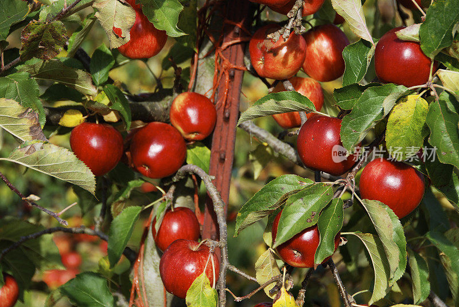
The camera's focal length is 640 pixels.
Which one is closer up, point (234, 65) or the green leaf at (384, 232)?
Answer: the green leaf at (384, 232)
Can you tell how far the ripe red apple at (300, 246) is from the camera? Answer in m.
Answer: 0.685 metres
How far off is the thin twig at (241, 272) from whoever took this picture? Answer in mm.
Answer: 700 millimetres
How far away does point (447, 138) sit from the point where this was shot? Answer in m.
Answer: 0.627 metres
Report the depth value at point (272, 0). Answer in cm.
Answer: 74.5 centimetres
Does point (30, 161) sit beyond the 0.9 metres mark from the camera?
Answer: no
